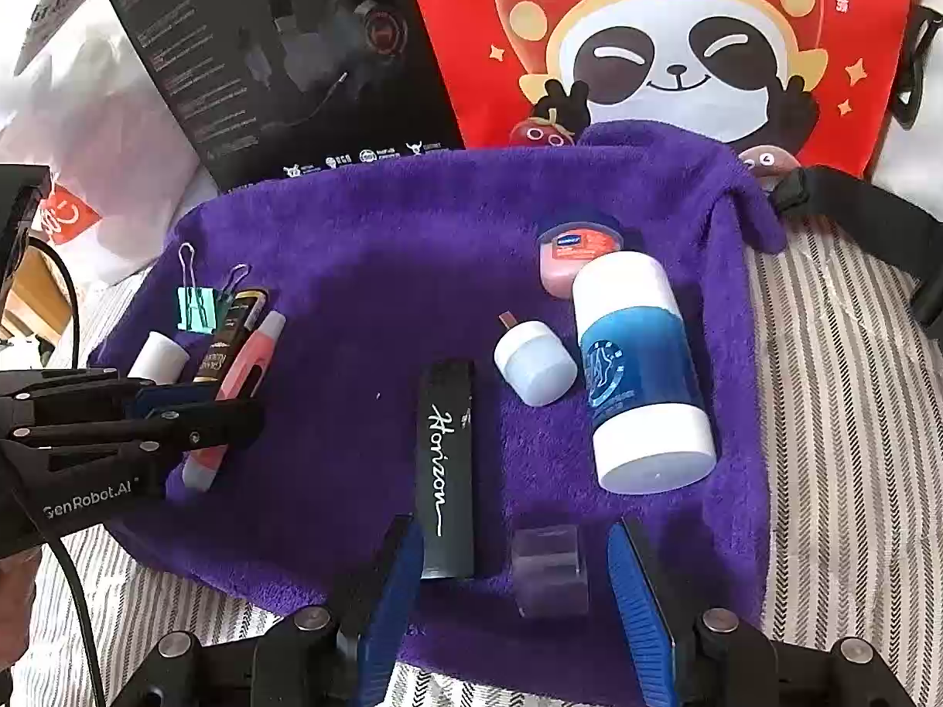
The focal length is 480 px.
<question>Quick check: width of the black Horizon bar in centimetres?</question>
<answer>1.9 cm.</answer>
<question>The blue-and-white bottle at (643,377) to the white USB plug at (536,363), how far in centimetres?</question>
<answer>3.9 cm.</answer>
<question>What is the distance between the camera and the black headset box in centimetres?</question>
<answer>18.9 cm.</answer>
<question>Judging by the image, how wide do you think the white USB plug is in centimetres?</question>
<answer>2.3 cm.</answer>
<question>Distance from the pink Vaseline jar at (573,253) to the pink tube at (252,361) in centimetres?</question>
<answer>14.6 cm.</answer>
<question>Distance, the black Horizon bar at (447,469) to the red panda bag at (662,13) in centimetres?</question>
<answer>20.5 cm.</answer>
